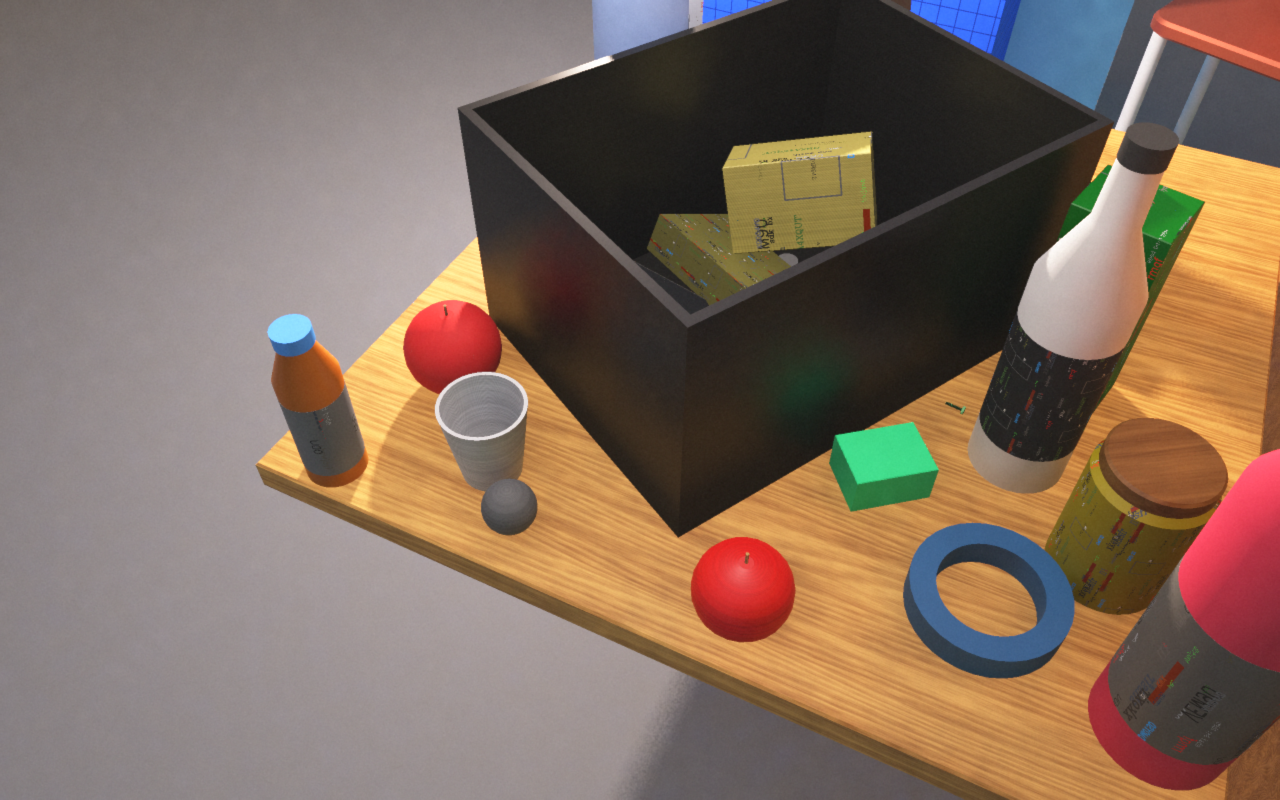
i need the depth for the ball at pixel x=509, y=507
Measure in cm. Use a full sentence.
In camera coordinates, the ball at pixel x=509, y=507 has a depth of 73.9 cm.

Verify: the jar at pixel x=1136, y=513 has smaller depth from the camera than the box at pixel x=800, y=192.
Yes.

From the camera, how far is the spot at pixel x=994, y=504 (cm)? Use a full sentence.
As far as I can tell, the spot at pixel x=994, y=504 is 78.7 cm from the camera.

How much more distant than the spot at pixel x=688, y=687 is the spot at pixel x=1225, y=78 (cm)? Use a full sentence.
Seen from the camera, the spot at pixel x=1225, y=78 lies further off than the spot at pixel x=688, y=687 by about 112.4 cm.

